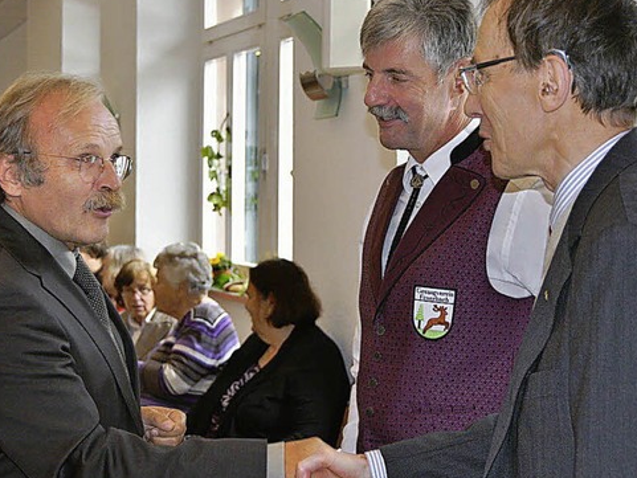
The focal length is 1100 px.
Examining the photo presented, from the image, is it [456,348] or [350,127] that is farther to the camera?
[350,127]

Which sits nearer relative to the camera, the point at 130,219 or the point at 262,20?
the point at 262,20

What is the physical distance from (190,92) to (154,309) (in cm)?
171

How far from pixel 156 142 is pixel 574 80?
17.4 ft

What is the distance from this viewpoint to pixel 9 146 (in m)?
1.92

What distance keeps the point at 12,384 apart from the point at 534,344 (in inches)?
32.5

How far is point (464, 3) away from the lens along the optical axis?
2299 millimetres

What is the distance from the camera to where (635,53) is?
1.34 metres

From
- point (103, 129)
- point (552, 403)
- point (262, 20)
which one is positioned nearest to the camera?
point (552, 403)

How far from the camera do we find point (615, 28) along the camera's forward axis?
4.37 ft

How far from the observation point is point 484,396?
6.78 feet

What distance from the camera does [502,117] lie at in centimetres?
142

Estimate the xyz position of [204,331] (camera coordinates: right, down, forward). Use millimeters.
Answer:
(-458, 373, 4433)

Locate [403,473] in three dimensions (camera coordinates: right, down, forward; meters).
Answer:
(0.15, 0.42, 1.98)

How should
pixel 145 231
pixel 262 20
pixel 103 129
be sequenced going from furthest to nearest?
pixel 145 231 → pixel 262 20 → pixel 103 129

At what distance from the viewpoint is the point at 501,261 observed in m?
2.03

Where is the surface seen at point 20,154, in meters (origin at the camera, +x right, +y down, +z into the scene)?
(-0.52, -0.15, 1.91)

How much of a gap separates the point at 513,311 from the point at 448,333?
127 mm

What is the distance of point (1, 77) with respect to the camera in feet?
40.4

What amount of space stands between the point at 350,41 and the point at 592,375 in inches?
103

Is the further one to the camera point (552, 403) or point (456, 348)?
point (456, 348)

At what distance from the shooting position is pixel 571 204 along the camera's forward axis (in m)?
1.34

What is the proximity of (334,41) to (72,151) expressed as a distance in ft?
6.03
